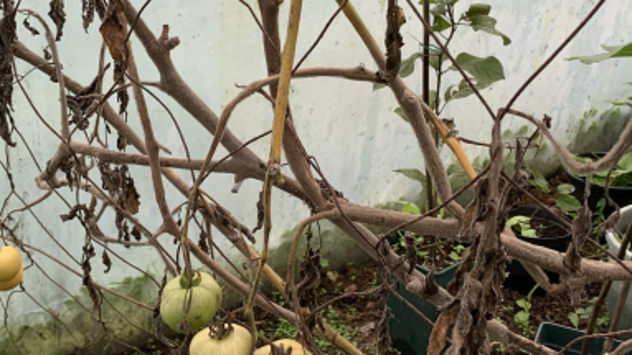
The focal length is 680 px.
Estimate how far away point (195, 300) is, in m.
0.923
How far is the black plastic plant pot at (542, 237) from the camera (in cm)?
250.4
